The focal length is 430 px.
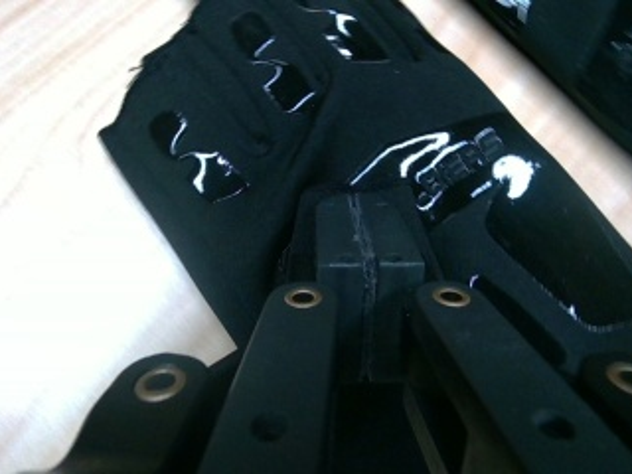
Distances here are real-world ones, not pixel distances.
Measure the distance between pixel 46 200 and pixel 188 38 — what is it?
6.1cm

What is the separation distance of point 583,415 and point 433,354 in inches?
0.86

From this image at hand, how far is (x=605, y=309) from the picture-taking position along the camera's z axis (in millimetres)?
103

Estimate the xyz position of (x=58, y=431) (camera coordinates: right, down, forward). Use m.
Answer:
(-0.061, 0.046, 0.100)

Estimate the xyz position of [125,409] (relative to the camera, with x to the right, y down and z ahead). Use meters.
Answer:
(-0.025, 0.023, 0.056)

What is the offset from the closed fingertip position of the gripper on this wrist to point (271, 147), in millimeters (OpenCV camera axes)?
(-24, -30, 2)

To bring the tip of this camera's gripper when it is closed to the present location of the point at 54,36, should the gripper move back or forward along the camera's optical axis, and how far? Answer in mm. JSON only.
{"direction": "forward", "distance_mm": 21}

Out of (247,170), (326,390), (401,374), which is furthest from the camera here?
(247,170)

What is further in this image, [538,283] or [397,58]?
[397,58]

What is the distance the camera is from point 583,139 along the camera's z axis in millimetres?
138

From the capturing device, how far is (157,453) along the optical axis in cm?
4.9

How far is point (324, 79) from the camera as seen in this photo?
4.85 inches

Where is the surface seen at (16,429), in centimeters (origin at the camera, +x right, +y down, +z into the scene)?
(-7.0, 4.5, 10.0)

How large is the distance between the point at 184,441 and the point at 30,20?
14.4 cm

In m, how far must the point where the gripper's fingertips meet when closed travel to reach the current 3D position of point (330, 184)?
0.02

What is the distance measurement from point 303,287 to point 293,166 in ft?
0.14

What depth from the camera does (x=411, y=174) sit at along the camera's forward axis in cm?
11.5

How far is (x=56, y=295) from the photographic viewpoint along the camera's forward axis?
0.360ft

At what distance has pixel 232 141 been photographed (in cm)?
11.3

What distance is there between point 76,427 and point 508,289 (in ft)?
0.36

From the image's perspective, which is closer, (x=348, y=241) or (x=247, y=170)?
(x=348, y=241)

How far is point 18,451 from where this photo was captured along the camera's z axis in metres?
0.10

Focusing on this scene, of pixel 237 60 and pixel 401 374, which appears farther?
pixel 237 60

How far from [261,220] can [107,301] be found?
4.6 cm

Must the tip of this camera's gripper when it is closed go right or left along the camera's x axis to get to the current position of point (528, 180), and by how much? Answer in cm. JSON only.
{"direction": "right", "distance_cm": 4.4}

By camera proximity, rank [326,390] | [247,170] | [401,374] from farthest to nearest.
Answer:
1. [247,170]
2. [401,374]
3. [326,390]

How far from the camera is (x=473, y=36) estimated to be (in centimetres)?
14.7
